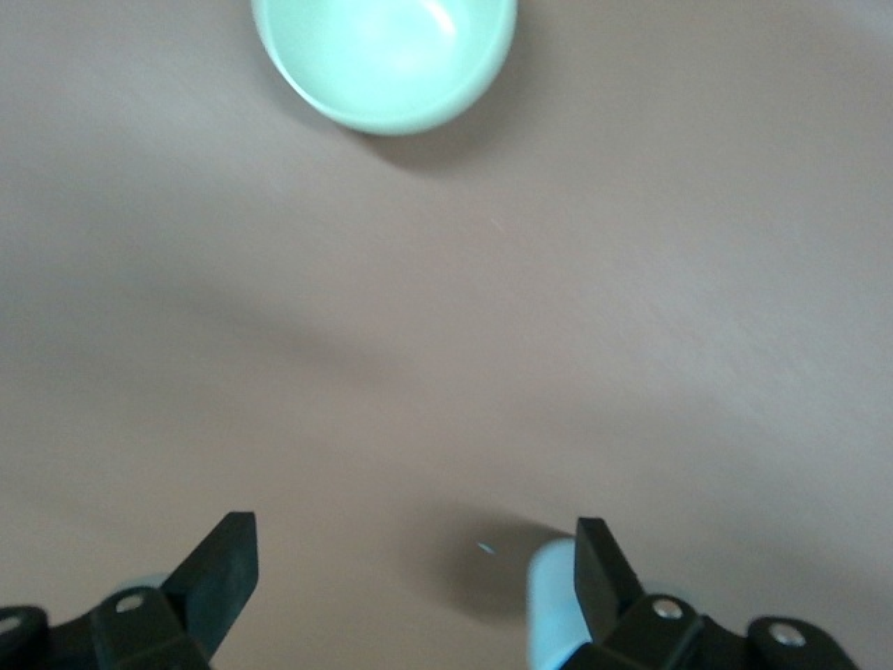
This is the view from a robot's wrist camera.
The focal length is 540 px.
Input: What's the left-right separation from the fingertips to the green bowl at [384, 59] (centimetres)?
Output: 3.0 to the left
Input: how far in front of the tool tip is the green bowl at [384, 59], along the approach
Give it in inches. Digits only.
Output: 7.1
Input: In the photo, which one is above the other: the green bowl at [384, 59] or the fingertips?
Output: the green bowl at [384, 59]
